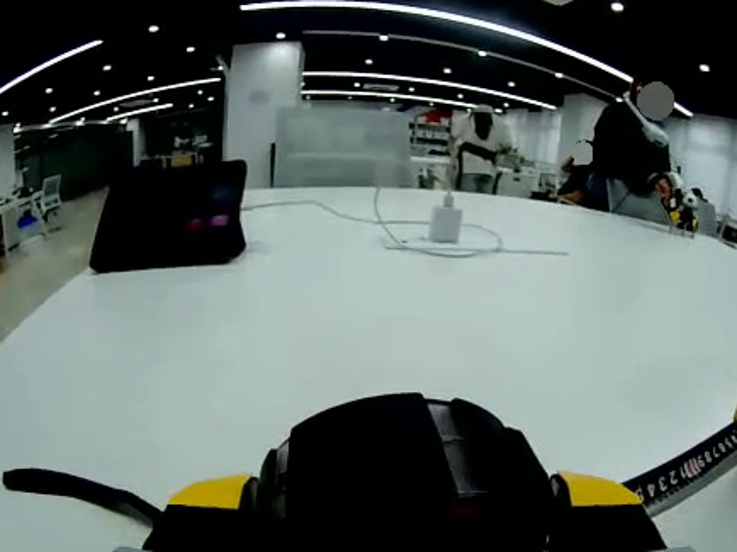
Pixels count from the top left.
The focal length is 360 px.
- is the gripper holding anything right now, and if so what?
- no, nothing visible
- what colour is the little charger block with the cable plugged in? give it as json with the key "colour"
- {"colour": "white"}
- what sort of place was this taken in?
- a large open office
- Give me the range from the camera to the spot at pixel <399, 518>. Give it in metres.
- Roughly 0.058 m.
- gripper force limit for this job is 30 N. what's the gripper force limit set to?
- the gripper force limit is 30 N.
